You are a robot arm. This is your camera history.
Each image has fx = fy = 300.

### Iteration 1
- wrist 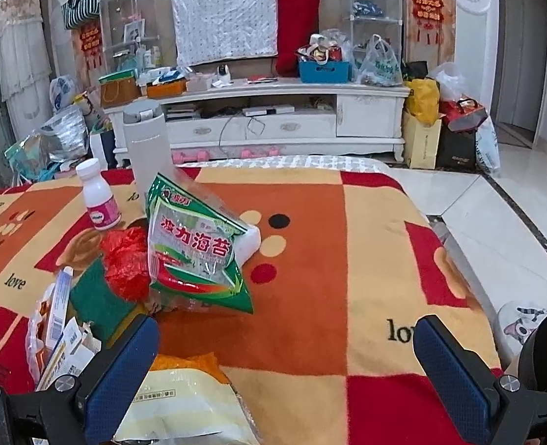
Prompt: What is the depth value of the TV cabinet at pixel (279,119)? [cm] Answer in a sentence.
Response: The depth is 174 centimetres.

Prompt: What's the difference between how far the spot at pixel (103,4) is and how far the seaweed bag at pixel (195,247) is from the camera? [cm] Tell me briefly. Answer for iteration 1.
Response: 119 centimetres farther.


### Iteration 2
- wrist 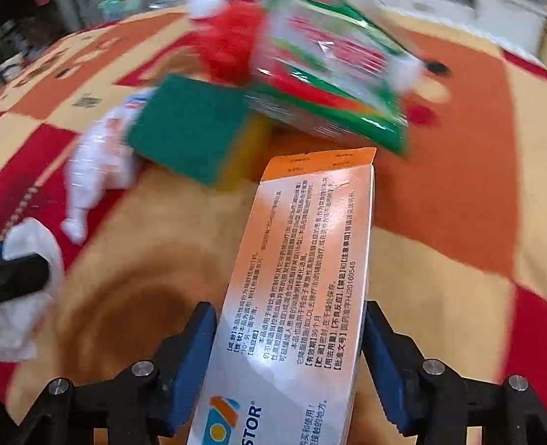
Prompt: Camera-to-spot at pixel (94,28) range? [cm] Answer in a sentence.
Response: It's roughly 59 centimetres from the lens.

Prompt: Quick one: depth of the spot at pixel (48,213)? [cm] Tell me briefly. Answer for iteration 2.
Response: Approximately 21 centimetres.

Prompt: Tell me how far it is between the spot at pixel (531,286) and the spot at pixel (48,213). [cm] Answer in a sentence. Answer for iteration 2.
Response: It comes to 36 centimetres.

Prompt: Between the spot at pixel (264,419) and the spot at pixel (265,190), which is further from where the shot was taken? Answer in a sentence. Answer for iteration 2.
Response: The farther one is the spot at pixel (265,190).

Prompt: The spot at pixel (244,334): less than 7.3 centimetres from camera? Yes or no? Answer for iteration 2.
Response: No

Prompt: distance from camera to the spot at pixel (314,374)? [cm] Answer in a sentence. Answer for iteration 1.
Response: It's about 22 centimetres away.

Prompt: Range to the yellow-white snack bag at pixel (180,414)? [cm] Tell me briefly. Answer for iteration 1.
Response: About 16 centimetres.

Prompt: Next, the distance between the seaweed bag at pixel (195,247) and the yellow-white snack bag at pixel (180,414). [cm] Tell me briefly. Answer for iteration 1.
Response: Somewhere around 16 centimetres.

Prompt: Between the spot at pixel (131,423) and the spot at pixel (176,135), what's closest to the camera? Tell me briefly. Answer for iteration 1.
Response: The spot at pixel (131,423), it seems.

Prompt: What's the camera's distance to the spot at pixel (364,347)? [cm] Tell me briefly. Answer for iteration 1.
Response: Close to 24 centimetres.

